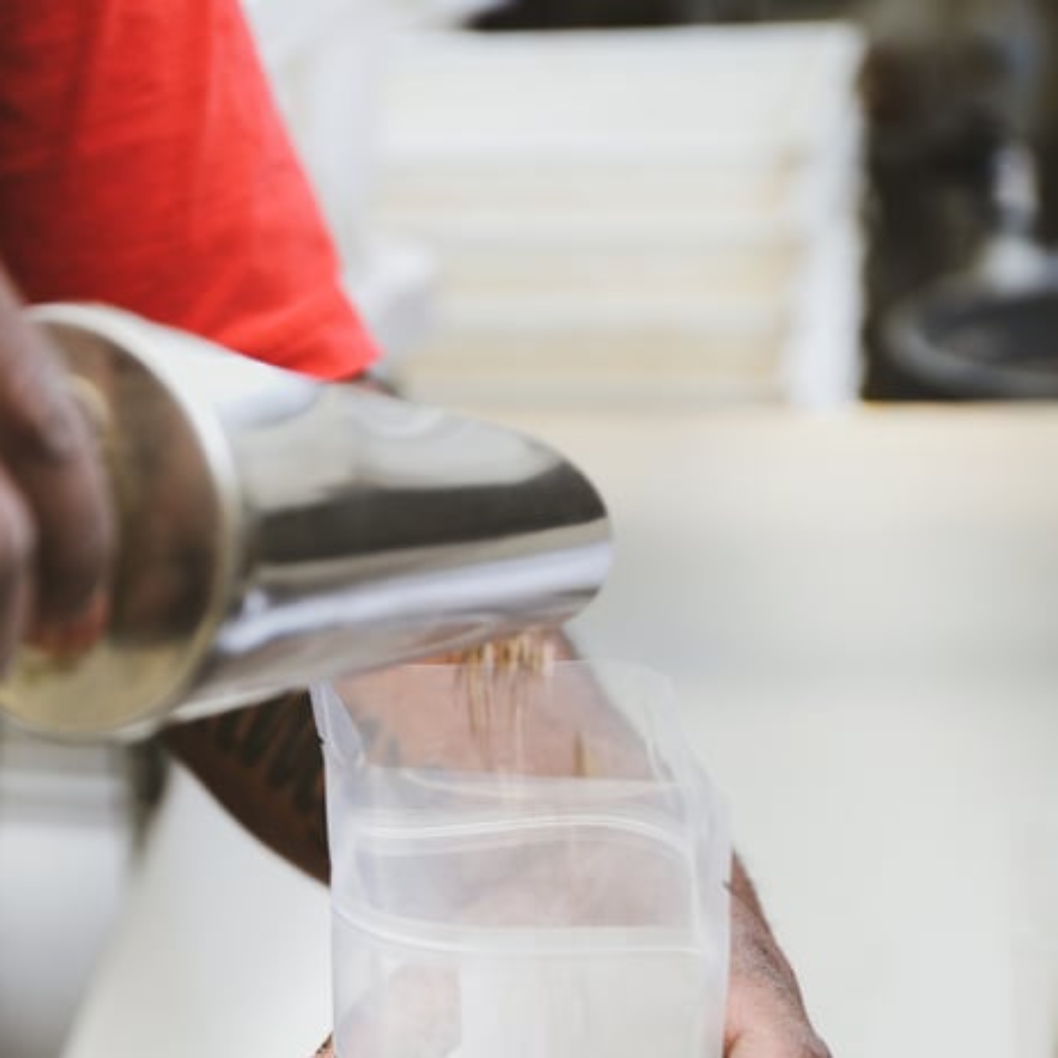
How far off is the metal scoop at [293, 533] from the spot at pixel [165, 293]? 62.7 cm.
The spot at pixel [337, 549] from the spot at pixel [458, 474], distance? 5.2 cm.
distance camera the metal scoop at [293, 533] 75.7 cm.
which is deeper the spot at pixel [458, 474] or the spot at pixel [165, 293] The spot at pixel [165, 293].
